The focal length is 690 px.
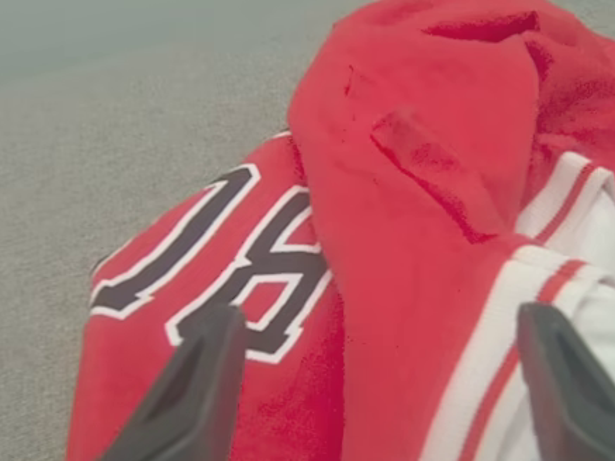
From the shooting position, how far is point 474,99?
0.623 ft

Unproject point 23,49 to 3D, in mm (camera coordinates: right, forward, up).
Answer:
(-265, 696, 169)

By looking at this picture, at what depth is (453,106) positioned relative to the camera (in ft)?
0.62

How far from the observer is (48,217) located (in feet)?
0.96

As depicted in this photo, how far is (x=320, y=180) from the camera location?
0.17 m

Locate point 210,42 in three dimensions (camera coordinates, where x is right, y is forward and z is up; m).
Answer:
(-0.053, 0.403, 0.104)

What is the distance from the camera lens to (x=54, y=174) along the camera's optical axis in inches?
12.49

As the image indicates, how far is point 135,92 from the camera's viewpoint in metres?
0.37

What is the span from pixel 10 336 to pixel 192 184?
8.7 cm

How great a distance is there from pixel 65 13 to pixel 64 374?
0.54m

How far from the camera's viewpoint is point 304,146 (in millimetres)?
179

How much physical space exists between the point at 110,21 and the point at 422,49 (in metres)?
0.55

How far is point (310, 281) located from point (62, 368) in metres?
0.11

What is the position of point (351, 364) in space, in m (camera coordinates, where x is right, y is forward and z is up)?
(0.009, 0.136, -0.027)

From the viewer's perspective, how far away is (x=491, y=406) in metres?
0.12

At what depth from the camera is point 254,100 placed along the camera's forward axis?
33.0 cm
